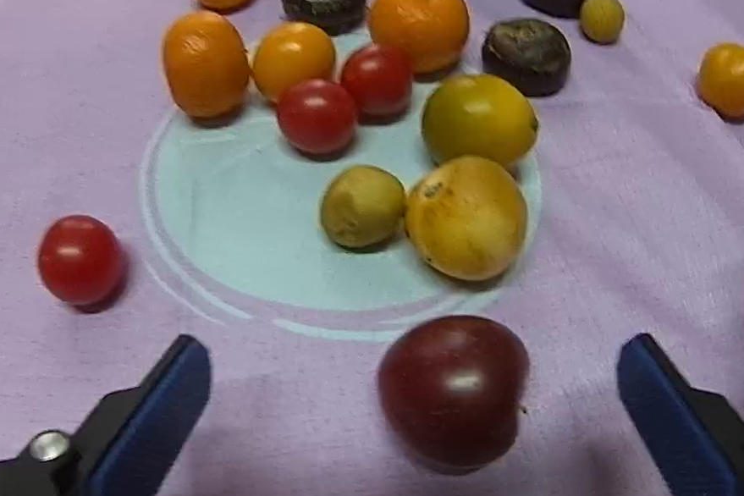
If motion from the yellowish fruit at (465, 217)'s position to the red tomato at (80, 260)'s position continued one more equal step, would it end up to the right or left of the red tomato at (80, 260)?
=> Left
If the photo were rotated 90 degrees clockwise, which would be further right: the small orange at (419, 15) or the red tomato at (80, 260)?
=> The small orange
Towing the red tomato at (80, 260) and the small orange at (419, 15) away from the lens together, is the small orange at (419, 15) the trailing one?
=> No
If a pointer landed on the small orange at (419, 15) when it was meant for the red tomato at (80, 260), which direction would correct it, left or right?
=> Left
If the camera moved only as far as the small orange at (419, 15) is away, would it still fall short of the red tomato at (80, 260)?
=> No
